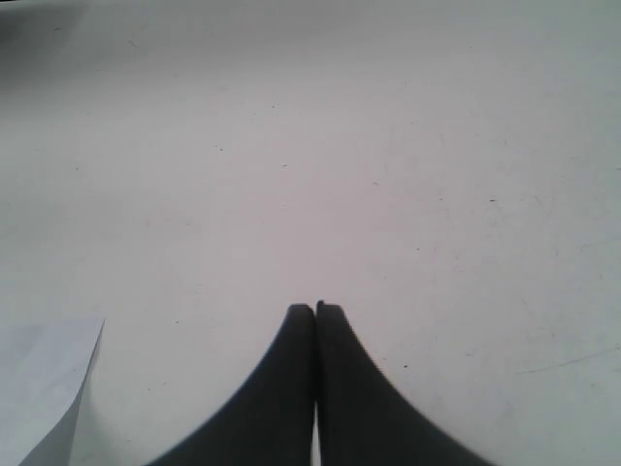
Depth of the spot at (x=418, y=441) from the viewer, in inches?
About 2.5 in from the camera.
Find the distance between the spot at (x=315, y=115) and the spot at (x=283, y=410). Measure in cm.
Looks like 36.8 cm.
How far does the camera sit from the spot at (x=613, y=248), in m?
The spot at (x=613, y=248) sits about 0.305 m away.
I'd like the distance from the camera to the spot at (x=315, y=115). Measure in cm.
Roughly 42.1 cm from the viewpoint.
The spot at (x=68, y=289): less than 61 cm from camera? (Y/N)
Y.
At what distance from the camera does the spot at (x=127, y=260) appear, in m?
Close to 0.305 m.
